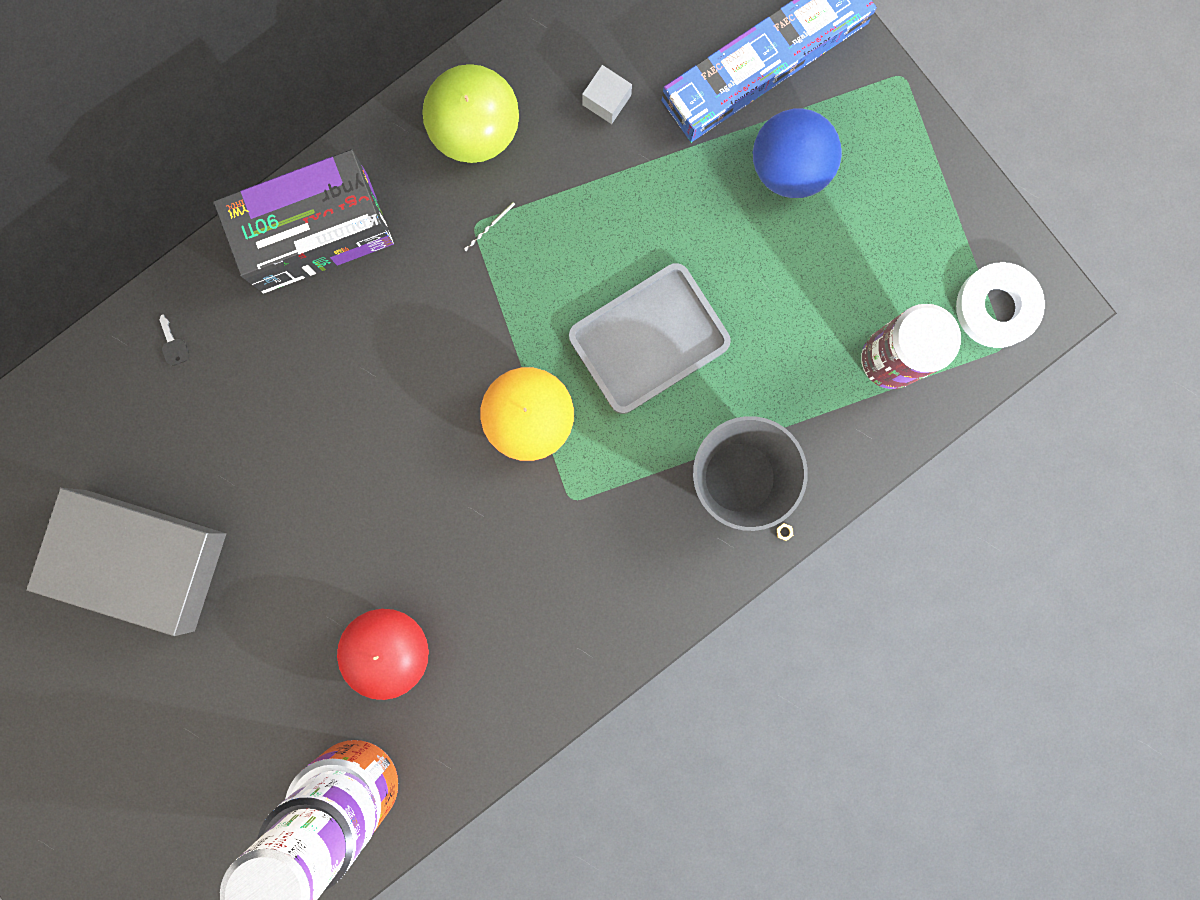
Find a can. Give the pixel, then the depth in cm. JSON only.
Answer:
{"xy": [911, 346], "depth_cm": 109.3}

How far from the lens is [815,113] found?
1182 millimetres

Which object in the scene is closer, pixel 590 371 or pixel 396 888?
pixel 590 371

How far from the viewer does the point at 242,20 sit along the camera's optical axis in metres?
1.25

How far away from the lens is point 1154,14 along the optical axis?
192.7 cm

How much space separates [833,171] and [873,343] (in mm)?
148

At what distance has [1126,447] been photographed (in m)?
1.89

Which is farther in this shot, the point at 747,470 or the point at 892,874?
the point at 892,874

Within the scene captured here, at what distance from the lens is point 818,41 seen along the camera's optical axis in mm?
1204

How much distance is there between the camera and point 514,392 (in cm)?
115.4

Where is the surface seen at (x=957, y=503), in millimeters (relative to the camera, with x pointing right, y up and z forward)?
(473, -71, 1884)

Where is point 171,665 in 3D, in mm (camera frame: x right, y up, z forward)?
(-363, -183, 1207)

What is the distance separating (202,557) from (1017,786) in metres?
1.17

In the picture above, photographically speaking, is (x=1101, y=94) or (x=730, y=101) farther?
(x=1101, y=94)

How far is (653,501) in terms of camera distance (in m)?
1.22

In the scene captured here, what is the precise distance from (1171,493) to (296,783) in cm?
128.5

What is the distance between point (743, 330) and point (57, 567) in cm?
60.1

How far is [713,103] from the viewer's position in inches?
47.25
